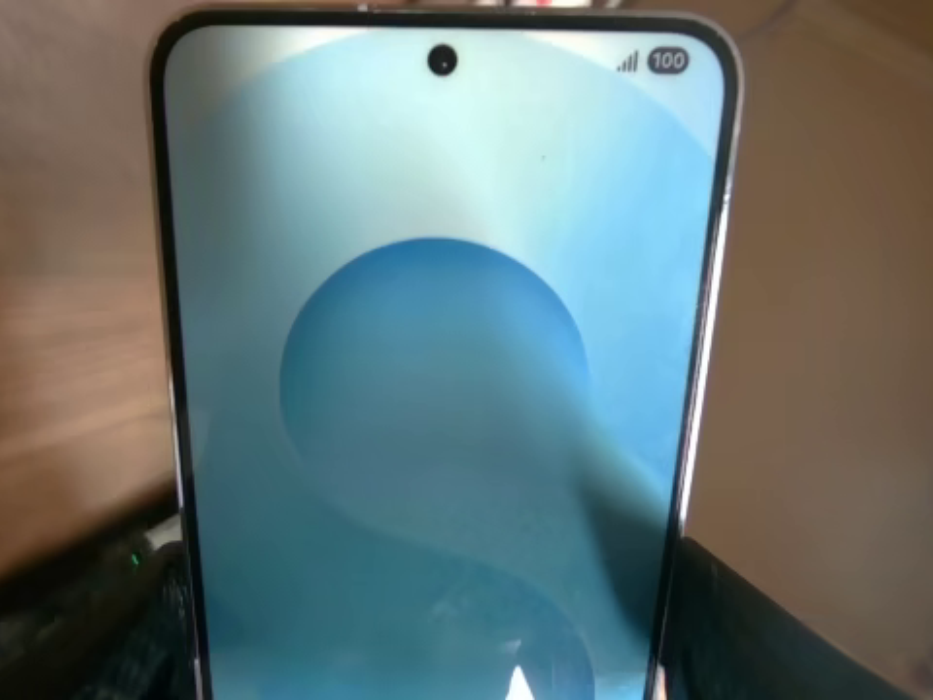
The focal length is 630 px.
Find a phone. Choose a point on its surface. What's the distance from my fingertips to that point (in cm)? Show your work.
Where the fingertips would meet: pixel (423, 574), depth ≈ 9.5 cm
Phone: pixel (442, 174), depth ≈ 7.5 cm
Forward = object depth - fingertip depth = 7.5 - 9.5 = -2.0 cm
Right of the fingertips ≈ 0.2 cm
Down from the fingertips ≈ -5.5 cm
Distance = √(forward² + right² + down²) = √((-2.0)² + 0.2² + (-5.5)²) = 5.9 cm
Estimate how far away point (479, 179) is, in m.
0.07
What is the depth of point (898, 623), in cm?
78.4
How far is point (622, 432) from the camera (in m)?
0.08
